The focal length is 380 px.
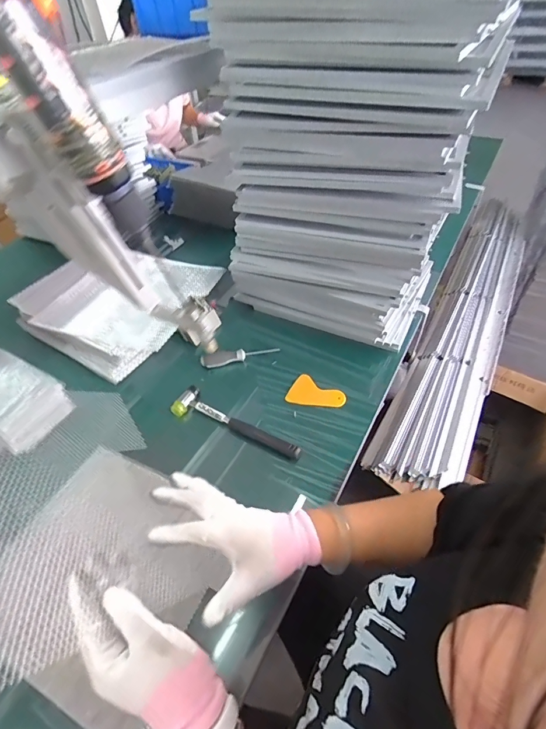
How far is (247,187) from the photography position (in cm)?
63.3

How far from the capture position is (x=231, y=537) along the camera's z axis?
15.54 inches

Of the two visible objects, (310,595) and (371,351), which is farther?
(371,351)

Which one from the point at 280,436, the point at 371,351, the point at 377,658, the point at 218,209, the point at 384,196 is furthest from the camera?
the point at 280,436

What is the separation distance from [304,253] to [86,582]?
1.886 ft

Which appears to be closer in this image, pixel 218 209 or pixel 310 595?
pixel 310 595

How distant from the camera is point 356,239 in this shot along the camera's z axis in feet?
2.04

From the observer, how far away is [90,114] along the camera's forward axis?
22.7cm

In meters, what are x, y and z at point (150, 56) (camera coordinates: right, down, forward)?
(-0.187, -0.467, 0.576)

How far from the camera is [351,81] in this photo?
478mm

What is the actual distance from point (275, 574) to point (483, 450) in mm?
990

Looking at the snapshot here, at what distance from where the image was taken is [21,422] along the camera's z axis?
58.1 centimetres

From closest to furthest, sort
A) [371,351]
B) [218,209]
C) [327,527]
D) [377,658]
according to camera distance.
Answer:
[377,658]
[327,527]
[371,351]
[218,209]

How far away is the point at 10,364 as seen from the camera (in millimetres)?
643

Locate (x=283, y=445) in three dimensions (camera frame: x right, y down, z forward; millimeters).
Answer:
(17, 133, 624)

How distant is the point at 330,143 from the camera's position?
543 mm

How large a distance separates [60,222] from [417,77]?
16.63 inches

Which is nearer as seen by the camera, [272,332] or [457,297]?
[272,332]

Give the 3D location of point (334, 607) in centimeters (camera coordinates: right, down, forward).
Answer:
(10.7, 42.3, 66.0)

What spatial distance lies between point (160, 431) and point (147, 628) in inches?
35.86

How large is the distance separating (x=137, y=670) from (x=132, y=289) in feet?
1.03

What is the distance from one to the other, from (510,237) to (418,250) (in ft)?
2.92

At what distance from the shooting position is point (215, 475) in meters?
1.22
